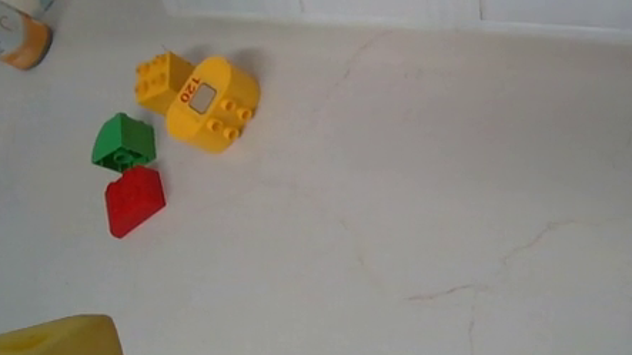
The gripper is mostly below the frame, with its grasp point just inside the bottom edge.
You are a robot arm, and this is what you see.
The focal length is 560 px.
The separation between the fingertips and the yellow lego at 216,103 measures 0.299 meters.
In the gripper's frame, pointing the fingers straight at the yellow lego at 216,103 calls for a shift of 0.117 meters left and 0.067 meters down.
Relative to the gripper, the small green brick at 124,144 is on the left.
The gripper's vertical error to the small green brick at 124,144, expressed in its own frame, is 0.106 meters down.
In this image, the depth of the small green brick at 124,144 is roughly 0.396 meters.
